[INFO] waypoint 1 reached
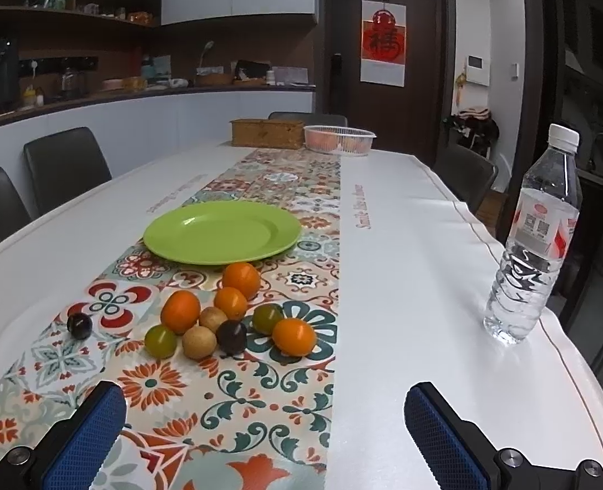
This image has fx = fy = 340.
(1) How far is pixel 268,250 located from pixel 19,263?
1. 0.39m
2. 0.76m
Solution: 1
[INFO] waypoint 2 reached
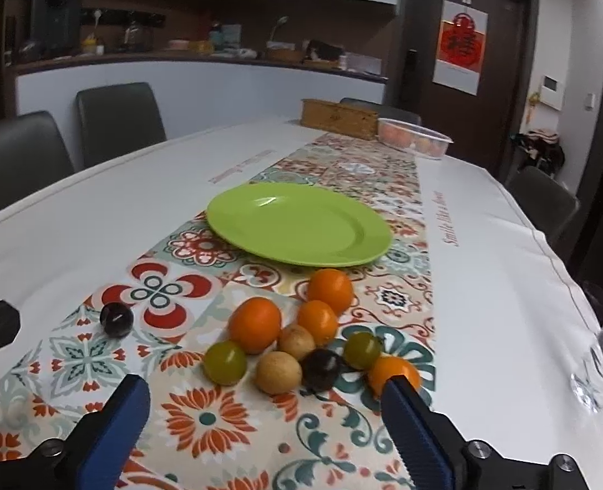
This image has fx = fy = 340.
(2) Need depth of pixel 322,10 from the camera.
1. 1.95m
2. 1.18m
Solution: 1
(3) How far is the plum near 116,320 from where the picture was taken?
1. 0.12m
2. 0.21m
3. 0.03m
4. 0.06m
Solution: 2
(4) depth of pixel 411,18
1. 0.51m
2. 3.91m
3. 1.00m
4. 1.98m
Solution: 4
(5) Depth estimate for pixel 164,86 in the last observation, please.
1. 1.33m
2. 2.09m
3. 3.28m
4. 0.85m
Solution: 1
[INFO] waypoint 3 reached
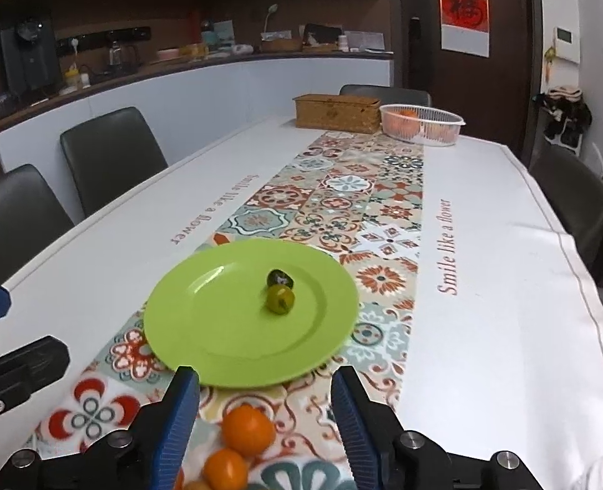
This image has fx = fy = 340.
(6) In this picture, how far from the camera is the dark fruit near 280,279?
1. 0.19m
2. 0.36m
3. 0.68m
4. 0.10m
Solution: 2
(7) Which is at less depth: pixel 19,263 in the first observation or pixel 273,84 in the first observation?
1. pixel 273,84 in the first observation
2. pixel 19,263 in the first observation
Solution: 2
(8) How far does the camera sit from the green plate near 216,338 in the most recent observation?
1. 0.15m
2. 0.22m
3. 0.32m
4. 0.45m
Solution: 3
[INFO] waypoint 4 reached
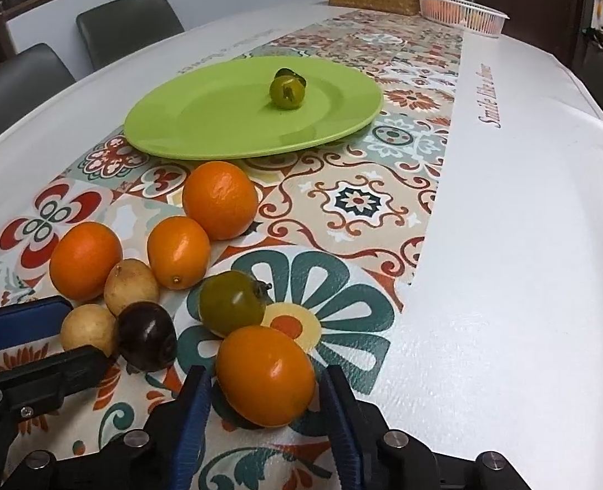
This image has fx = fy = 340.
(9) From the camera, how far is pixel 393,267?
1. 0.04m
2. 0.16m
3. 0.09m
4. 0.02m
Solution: 2
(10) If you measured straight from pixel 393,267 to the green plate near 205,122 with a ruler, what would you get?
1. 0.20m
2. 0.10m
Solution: 1
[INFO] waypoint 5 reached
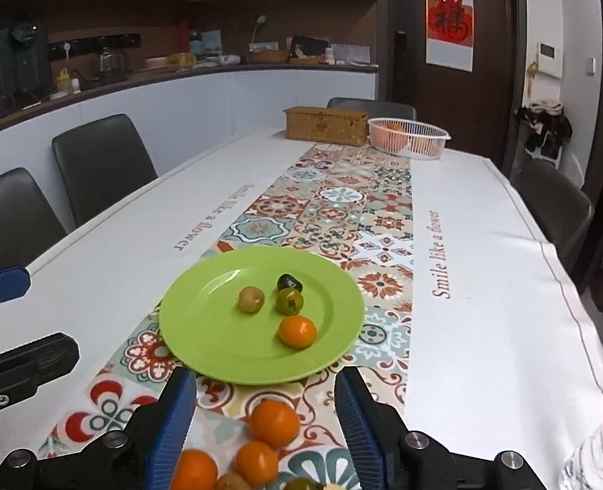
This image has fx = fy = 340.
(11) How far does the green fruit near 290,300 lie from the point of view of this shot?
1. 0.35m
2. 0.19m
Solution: 1
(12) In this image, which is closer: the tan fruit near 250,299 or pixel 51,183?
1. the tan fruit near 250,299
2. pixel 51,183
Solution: 1
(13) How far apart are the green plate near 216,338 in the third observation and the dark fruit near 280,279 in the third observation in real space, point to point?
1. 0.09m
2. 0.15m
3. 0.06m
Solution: 1
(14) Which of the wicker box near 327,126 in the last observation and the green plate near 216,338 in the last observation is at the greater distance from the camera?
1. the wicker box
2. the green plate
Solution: 1
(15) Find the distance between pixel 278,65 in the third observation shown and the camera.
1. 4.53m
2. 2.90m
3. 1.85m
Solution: 3
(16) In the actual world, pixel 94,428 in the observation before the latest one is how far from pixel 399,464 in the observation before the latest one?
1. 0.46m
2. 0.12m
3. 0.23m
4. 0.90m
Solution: 2
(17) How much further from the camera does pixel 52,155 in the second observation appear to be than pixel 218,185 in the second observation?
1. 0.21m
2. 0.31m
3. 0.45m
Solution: 1
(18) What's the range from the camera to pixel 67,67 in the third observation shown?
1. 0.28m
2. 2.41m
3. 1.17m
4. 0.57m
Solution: 3
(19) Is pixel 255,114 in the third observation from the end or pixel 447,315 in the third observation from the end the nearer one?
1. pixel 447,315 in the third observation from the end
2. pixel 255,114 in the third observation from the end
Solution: 1
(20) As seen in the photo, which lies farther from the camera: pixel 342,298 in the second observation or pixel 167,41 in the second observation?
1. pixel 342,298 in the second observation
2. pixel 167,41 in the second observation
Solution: 2
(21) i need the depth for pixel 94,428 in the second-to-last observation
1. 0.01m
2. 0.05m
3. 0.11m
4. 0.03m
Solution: 3
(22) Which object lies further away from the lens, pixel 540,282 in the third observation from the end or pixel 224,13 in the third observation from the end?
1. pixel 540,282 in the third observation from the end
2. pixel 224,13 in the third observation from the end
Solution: 2
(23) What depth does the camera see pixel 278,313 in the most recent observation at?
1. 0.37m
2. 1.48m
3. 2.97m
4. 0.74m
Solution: 1
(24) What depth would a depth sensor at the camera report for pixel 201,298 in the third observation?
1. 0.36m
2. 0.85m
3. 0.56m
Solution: 1
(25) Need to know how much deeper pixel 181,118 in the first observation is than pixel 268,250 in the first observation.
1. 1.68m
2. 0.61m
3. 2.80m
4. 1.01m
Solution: 1
